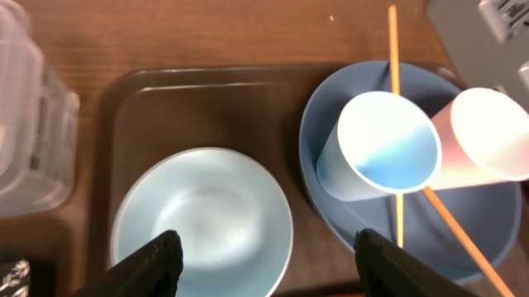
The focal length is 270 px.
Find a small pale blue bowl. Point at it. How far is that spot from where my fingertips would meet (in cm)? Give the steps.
Where the fingertips would meet: pixel (263, 243), depth ≈ 9.5 cm
Small pale blue bowl: pixel (208, 195), depth ≈ 23.8 cm
Forward = object depth - fingertip depth = 23.8 - 9.5 = 14.3 cm
Right of the fingertips ≈ -5.0 cm
Down from the fingertips ≈ 0.7 cm
Distance = √(forward² + right² + down²) = √(14.3² + (-5.0)² + 0.7²) = 15.2 cm
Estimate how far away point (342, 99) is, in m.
0.28
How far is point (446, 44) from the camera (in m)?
0.36
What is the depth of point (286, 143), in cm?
27.1
